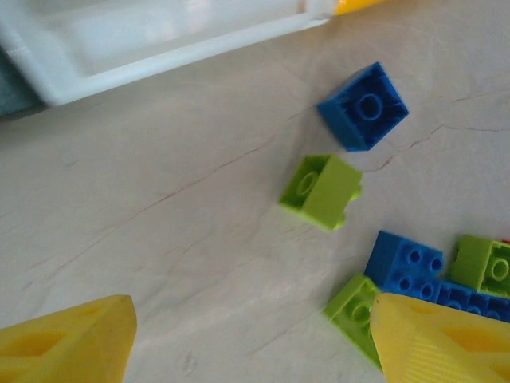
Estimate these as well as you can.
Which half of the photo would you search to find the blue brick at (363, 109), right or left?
right
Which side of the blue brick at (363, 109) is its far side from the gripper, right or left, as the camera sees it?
right
